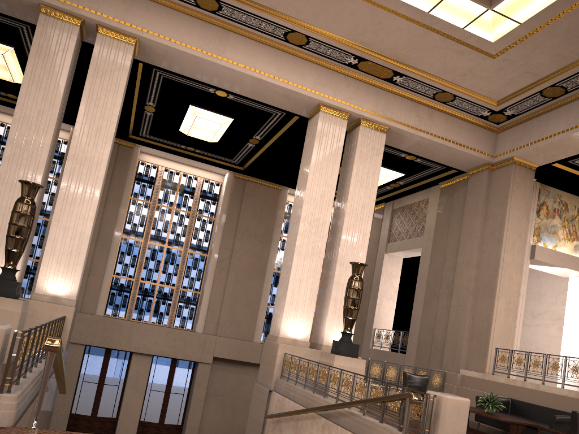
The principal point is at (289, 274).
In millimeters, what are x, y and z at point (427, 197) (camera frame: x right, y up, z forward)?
(4270, 2369, 15385)

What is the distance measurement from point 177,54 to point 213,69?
0.78 meters

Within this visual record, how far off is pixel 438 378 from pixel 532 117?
654 centimetres

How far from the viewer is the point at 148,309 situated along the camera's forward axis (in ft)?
54.9

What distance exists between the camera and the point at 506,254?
1188 centimetres

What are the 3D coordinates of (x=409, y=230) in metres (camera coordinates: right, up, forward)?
(3.86, 1.41, 16.00)

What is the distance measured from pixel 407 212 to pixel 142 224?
887 centimetres

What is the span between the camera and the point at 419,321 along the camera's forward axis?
566 inches

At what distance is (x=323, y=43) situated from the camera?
1040 cm

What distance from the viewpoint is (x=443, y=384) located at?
39.5 feet

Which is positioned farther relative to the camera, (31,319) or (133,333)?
(133,333)

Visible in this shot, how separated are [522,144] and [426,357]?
234 inches

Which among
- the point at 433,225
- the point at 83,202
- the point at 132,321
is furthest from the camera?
the point at 132,321

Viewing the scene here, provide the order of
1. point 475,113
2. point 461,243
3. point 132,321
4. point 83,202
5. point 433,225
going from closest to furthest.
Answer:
point 83,202 → point 475,113 → point 461,243 → point 433,225 → point 132,321

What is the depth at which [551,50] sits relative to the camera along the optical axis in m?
9.44

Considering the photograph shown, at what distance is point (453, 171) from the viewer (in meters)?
14.0

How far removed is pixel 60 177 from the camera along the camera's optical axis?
15479 mm

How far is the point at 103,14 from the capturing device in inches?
373

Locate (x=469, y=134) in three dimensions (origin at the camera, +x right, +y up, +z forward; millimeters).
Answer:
(4471, 3476, 12367)

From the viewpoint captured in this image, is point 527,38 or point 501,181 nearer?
point 527,38

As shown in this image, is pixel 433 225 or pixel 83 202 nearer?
pixel 83 202

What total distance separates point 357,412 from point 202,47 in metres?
7.74

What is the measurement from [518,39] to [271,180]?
9622mm
